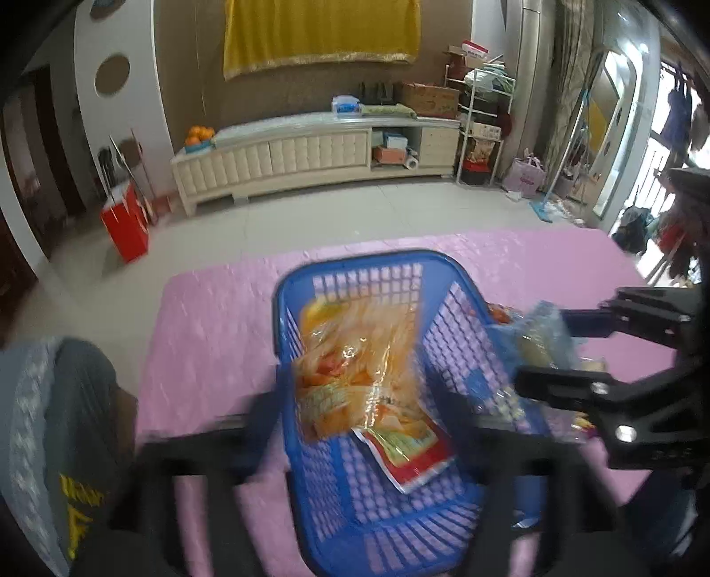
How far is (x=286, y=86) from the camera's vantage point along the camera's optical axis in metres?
1.272

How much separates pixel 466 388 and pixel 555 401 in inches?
6.19

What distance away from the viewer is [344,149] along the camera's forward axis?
54.46 inches

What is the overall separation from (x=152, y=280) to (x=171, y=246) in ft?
0.850

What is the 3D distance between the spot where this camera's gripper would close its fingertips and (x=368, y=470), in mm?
184

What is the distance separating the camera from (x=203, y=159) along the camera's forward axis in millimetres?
1172

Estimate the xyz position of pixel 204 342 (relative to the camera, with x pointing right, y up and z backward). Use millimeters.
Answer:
(-224, -64, -345)

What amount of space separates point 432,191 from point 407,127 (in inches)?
17.49

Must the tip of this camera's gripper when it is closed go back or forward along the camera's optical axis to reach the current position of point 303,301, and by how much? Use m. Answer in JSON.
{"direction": "forward", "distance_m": 0.133}

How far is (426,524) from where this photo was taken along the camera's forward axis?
189 millimetres

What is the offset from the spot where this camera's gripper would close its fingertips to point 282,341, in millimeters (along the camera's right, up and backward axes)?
(-60, 1, -76)

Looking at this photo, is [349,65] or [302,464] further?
[349,65]

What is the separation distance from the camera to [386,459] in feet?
0.766

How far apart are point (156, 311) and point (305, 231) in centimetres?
78.7

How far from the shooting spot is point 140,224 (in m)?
1.136

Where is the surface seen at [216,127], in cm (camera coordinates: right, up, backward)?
(-93.2, 111.4, -133.8)

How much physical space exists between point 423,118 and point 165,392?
171.3 cm

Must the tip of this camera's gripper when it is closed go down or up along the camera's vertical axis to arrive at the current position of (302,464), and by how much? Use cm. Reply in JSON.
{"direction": "down", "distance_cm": 7.1}

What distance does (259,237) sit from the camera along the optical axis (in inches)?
48.21

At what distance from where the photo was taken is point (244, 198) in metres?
1.451

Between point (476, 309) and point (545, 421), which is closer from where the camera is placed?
point (545, 421)

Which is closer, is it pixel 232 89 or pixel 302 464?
pixel 302 464

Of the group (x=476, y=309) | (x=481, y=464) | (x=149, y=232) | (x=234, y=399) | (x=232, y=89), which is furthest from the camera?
(x=149, y=232)

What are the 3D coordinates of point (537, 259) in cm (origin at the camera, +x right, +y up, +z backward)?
(37.2, 8.1, -47.6)

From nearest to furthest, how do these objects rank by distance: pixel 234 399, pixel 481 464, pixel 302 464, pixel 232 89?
pixel 481 464, pixel 302 464, pixel 234 399, pixel 232 89

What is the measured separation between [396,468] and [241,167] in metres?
1.551

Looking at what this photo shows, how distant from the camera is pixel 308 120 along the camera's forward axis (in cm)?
127.6
